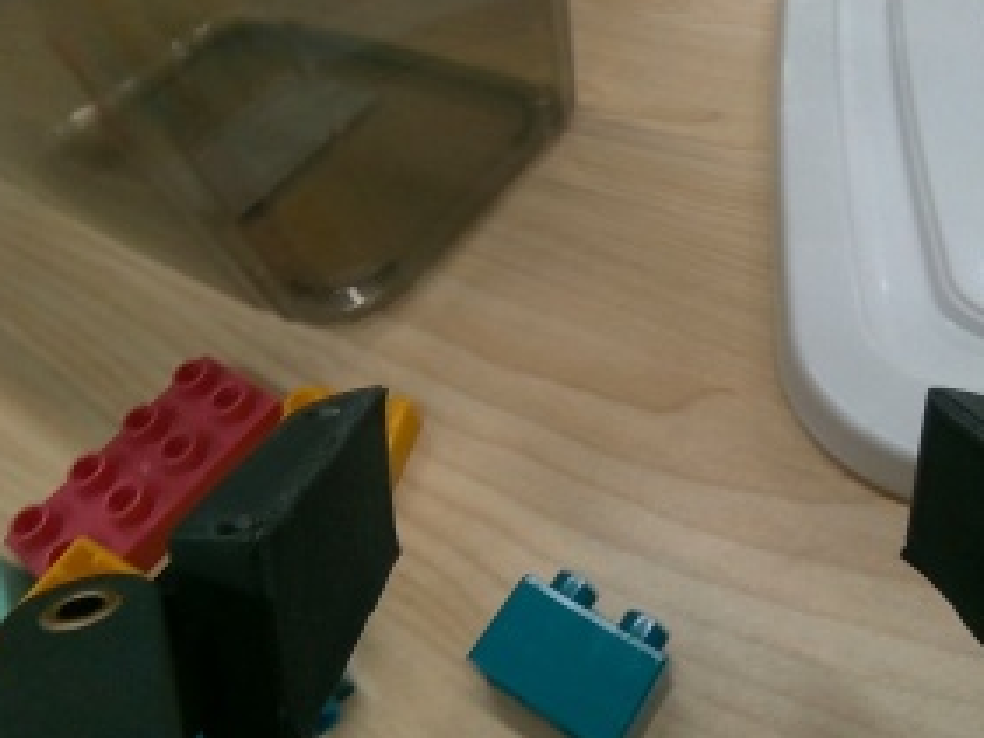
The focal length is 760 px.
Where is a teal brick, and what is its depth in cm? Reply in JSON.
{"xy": [572, 662], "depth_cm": 13.3}
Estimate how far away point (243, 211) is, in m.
0.17
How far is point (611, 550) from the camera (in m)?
0.16
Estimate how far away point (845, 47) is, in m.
0.24
